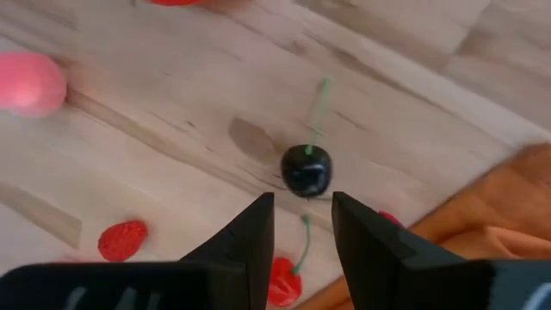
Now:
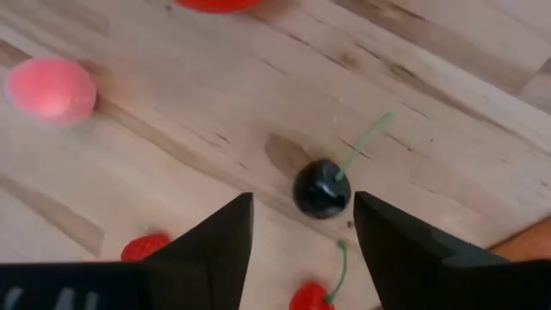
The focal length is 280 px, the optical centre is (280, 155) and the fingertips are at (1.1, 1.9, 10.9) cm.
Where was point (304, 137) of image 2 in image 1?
[264, 120]
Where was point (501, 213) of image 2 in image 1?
[437, 180]
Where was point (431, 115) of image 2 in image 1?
[373, 94]
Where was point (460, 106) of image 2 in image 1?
[396, 85]
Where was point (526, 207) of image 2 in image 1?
[458, 172]
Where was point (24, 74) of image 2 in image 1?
out of view
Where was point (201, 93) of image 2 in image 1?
[168, 82]
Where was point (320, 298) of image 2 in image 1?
[287, 271]
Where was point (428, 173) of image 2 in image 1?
[374, 147]
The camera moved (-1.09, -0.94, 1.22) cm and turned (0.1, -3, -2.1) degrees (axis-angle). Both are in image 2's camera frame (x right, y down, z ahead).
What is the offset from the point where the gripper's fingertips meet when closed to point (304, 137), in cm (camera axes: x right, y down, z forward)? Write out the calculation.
Match in image 1: (264, 120)
Lens distortion: small
Corrected for the turn = (264, 120) rotated by (-0.1, 3, 2.1) degrees = (280, 120)
Parallax in x = 280 - 304 = -24 px
Pixels from centre = 280 - 280 = 0 px
Depth = (focal length * move right - pixels from centre * move ahead) / parallax = (280 * (-1.09) - 0 * 1.22) / (-24) = (-305.2 - 0) / (-24) = -305.2 / (-24) = 12.7 cm
Right of the camera = (x - centre x) * depth / focal length = (304 - 280) * 12.7 / 280 = 1.1 cm
Down from the camera = (y - centre y) * depth / focal length = (137 - 155) * 12.7 / 280 = -0.8 cm
Offset = (right, down, depth) - fingertips = (1.1, -0.8, 12.7) - (1.1, 1.9, 10.9) = (0.0, -2.7, 1.8) cm
Between the fingers? no
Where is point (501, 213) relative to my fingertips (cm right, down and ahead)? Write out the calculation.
Match in image 1: (437, 180)
Lens distortion: small
Corrected for the turn = (437, 180) rotated by (-0.1, 3, 2.1) degrees = (456, 187)
Parallax in x = 456 - 501 = -45 px
Pixels from centre = 456 - 280 = 176 px
Depth = (focal length * move right - pixels from centre * move ahead) / parallax = (280 * (-1.09) - 176 * 1.22) / (-45) = (-305.2 - 214.72) / (-45) = -519.92 / (-45) = 11.6 cm
Right of the camera ~ 9.3 cm
Down from the camera ~ 2.5 cm
Offset = (right, down, depth) - fingertips = (9.3, 2.5, 11.6) - (1.1, 1.9, 10.9) = (8.2, 0.6, 0.7) cm
Between the fingers? no
